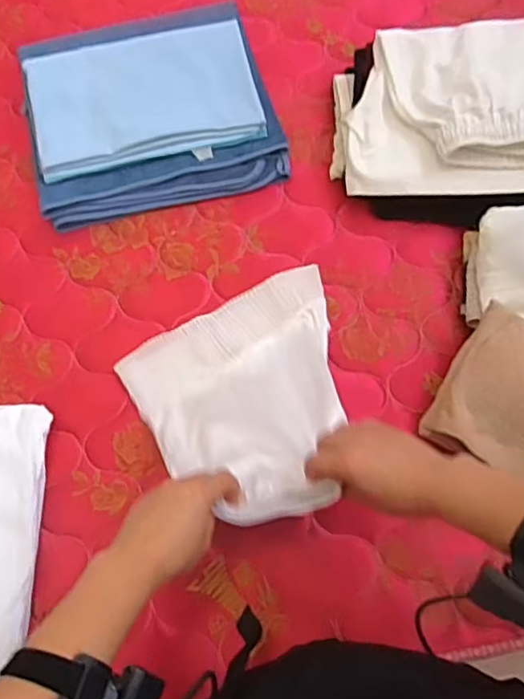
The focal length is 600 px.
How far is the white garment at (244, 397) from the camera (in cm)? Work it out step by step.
Edges: (211, 311), (315, 511)
Actual span ≈ 25.0 cm
Span in the image = √((315 − 211)² + (511 − 311)²) = 225 px
Depth = focal length × actual span / span in the image = 600 × 25.0 / 225 = 66.7 cm
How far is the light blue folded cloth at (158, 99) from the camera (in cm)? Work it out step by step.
Edges: (30, 120), (251, 69)
Actual span ≈ 32.2 cm
Span in the image = √((251 − 30)² + (120 − 69)²) = 227 px
Depth = focal length × actual span / span in the image = 600 × 32.2 / 227 = 85.1 cm
